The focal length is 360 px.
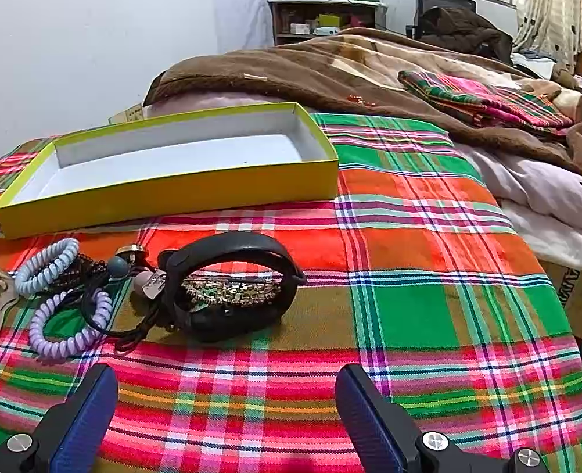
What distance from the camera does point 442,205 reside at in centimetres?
26.9

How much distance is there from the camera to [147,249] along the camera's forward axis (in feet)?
0.722

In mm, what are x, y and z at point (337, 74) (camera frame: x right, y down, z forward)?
(106, -330, 677)

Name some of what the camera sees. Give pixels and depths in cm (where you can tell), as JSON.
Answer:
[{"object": "yellow box", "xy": [169, 172]}, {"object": "plaid blanket", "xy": [430, 306], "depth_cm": 18.7}]

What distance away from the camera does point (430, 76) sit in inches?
29.72

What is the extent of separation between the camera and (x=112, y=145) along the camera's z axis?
13.74 inches

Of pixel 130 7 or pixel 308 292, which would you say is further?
pixel 130 7

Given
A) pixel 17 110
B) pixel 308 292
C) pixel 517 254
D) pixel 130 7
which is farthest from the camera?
pixel 130 7

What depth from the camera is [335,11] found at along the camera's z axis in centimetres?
208.6

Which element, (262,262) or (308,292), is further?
(308,292)

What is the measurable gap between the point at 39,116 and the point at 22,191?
87.0 cm

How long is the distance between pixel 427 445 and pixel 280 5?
2602 millimetres

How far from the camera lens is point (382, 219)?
25.1 centimetres

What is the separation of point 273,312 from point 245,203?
0.108 metres

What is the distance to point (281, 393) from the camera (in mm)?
147

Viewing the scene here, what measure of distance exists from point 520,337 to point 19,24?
125.8 cm

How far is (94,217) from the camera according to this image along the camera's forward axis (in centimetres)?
23.9

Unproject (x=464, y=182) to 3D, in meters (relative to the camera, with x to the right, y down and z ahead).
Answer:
(0.163, -0.053, 0.304)
